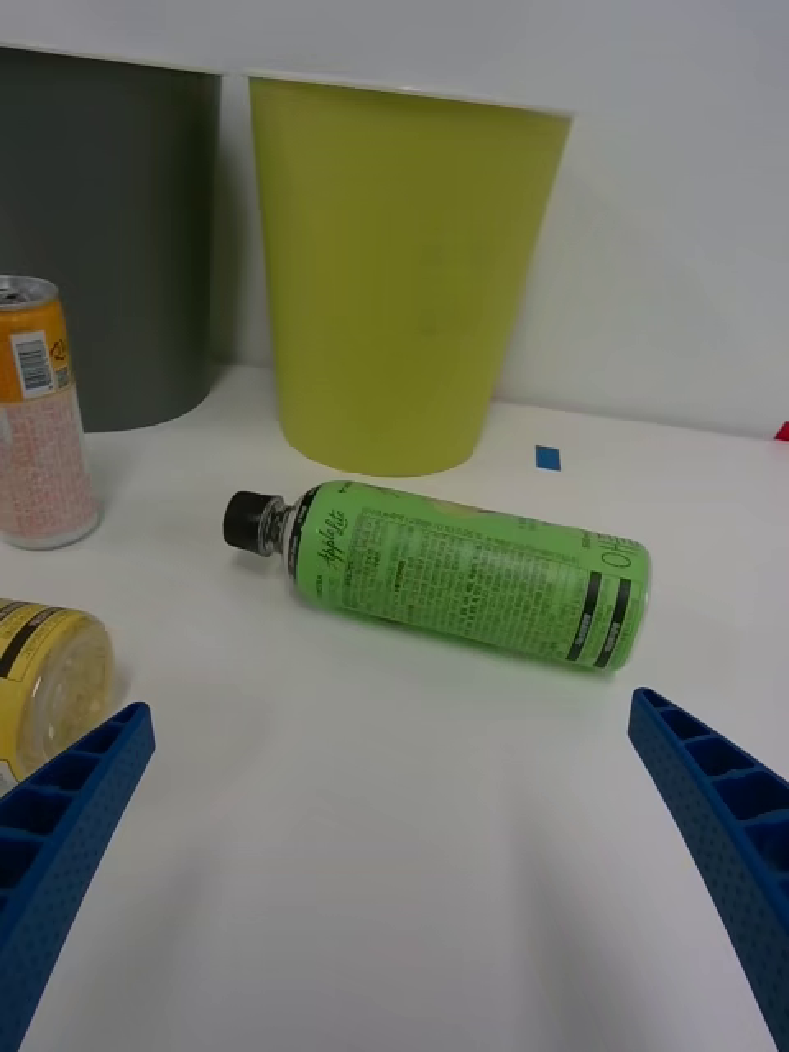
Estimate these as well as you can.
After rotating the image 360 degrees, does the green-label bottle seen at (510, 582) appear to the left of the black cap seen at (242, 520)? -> No.
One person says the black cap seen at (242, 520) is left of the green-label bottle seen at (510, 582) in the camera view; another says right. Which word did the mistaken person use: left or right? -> Right.
